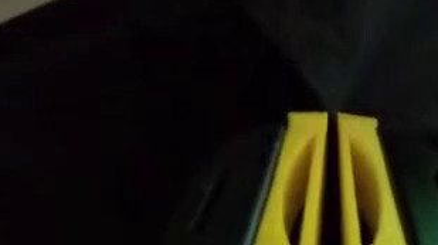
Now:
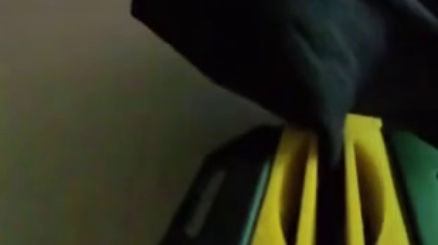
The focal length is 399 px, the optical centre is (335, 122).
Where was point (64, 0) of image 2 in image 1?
out of view
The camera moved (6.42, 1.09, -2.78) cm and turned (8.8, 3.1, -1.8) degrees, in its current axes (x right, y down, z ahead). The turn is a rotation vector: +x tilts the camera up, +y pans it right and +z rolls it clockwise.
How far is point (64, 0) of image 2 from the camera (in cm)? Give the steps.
In image 1: out of view, so can't triangulate
Estimated depth ≈ 33.8 cm
